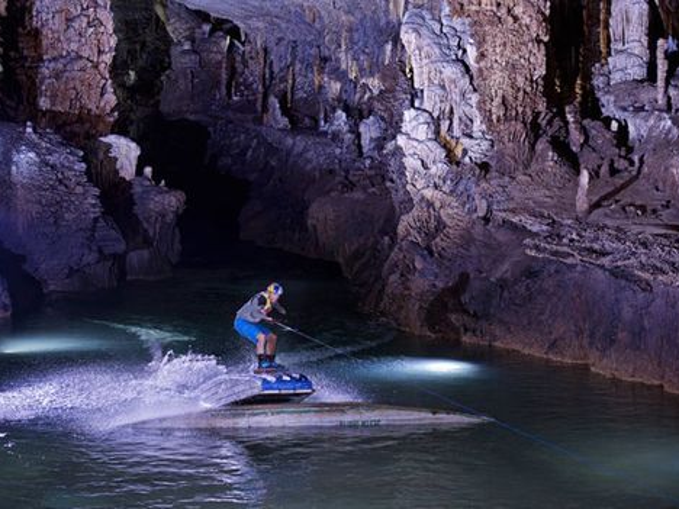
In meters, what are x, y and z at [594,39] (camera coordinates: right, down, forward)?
(5.66, -4.78, 22.40)

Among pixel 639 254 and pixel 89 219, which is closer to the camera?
pixel 639 254

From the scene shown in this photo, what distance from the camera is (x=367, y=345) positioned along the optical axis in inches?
732

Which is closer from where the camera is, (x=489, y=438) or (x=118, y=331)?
(x=489, y=438)

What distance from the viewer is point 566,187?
1851 centimetres

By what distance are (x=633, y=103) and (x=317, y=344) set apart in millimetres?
8067

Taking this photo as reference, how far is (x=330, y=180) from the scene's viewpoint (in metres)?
32.9

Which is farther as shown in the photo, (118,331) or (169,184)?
(169,184)

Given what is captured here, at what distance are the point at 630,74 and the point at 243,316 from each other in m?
11.8

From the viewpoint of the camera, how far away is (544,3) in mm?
20011

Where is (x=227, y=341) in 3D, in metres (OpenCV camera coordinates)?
(-2.13, 1.65, 18.92)

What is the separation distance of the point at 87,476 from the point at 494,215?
11249 mm

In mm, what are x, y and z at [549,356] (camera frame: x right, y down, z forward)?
(3583, 1737, 17199)

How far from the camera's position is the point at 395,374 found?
1574cm

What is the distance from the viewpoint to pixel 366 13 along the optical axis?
2931cm

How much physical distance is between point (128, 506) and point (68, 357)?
8094mm

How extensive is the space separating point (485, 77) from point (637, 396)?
26.5ft

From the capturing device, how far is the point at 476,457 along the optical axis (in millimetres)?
10975

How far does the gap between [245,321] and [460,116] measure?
8625 millimetres

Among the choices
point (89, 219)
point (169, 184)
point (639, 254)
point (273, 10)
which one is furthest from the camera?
point (169, 184)

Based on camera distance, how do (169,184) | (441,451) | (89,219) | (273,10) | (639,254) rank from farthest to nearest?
(169,184) → (273,10) → (89,219) → (639,254) → (441,451)

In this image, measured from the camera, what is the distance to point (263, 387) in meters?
12.3

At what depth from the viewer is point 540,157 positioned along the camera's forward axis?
753 inches
